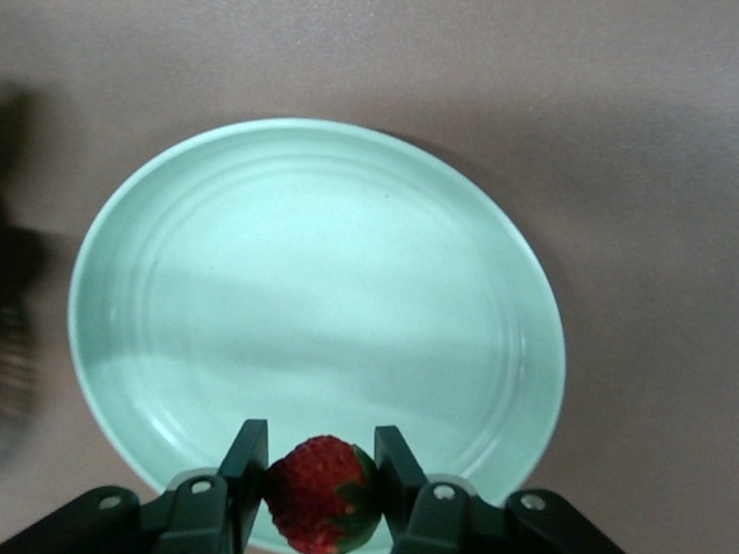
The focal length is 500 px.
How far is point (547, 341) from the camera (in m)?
0.181
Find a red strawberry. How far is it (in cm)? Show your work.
Pixel: (320, 494)
Edge pixels: (299, 446), (353, 548)
Span in the image = √((353 − 299)² + (548 − 446)²) = 115 px
Actual span ≈ 3.1 cm
Distance = focal length × actual span / span in the image = 500 × 3.1 / 115 = 13.5 cm
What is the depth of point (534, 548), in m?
0.097
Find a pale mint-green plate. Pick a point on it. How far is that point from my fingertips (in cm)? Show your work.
Where the fingertips would meet: at (323, 467), depth ≈ 16.4 cm
Pale mint-green plate: at (297, 274), depth ≈ 20.6 cm
Ahead = object depth − fingertip depth = 20.6 − 16.4 = 4.2 cm
Right of the fingertips ≈ -1.3 cm
Down from the fingertips ≈ -6.5 cm
Straight-line distance = √(ahead² + right² + down²) = √(4.2² + (-1.3)² + (-6.5)²) = 7.8 cm
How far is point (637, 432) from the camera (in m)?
0.217
